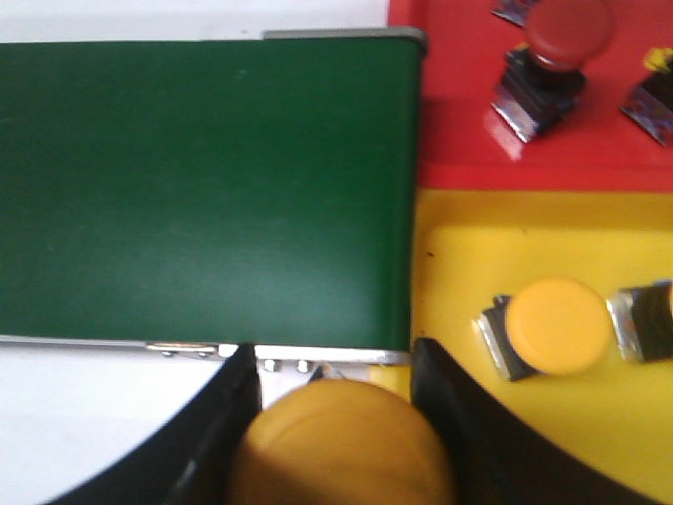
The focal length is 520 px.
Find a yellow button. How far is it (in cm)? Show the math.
Location: (557, 321)
Endpoints: (510, 339), (607, 312)
Size in pixels = √((607 − 510)² + (339 − 312)²) = 101 px
Real size ≈ 3.7 cm
Distance = focal length × real size ÷ size in pixels = 520 × 3.7 ÷ 101 = 19.0 cm
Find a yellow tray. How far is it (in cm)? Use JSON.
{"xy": [485, 242], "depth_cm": 28.2}
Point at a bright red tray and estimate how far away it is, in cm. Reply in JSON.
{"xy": [599, 152], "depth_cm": 28.7}
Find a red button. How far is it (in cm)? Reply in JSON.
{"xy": [569, 32], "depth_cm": 22.7}
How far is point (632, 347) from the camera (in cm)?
24.7
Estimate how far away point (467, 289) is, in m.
0.276
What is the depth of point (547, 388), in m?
0.259
